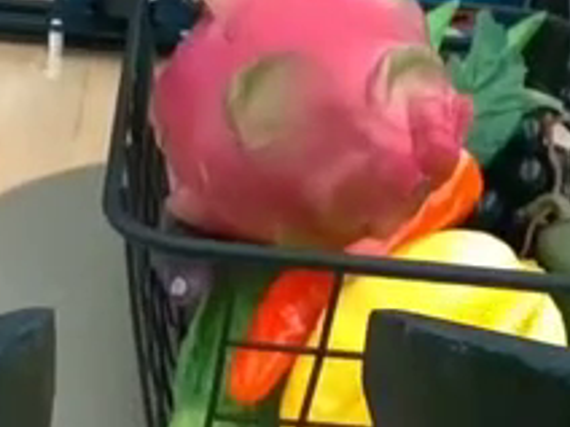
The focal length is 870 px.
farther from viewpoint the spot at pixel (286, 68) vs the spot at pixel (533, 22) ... the spot at pixel (533, 22)
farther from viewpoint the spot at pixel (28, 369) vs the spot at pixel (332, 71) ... the spot at pixel (332, 71)
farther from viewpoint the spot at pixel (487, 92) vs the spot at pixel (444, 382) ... the spot at pixel (487, 92)
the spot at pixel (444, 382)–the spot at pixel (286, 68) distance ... 17.8 cm
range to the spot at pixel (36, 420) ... 8.9 cm
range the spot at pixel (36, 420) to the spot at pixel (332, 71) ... 18.8 cm
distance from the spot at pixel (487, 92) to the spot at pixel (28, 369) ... 34.9 cm
